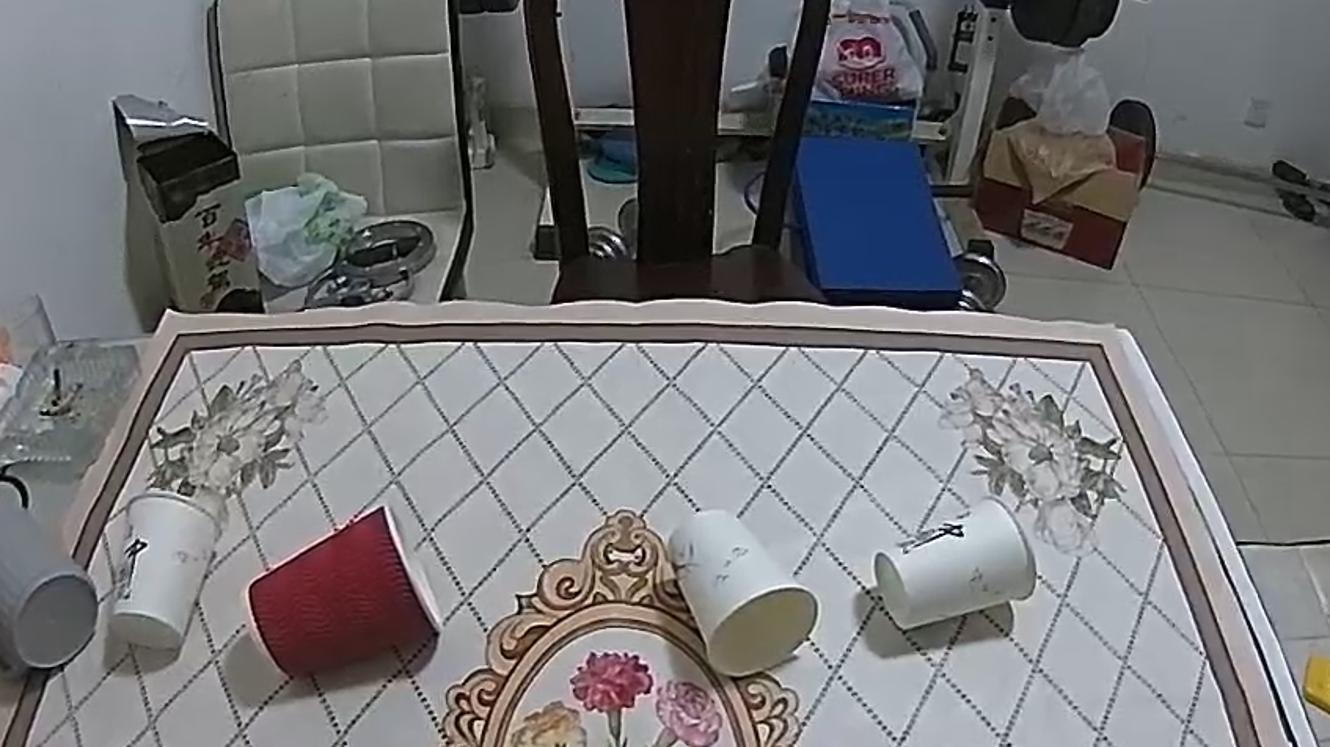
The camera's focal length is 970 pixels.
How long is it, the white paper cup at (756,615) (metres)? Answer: Roughly 0.101 m.
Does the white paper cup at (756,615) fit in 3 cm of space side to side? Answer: no
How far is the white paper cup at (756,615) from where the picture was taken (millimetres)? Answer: I'd say 559 mm.
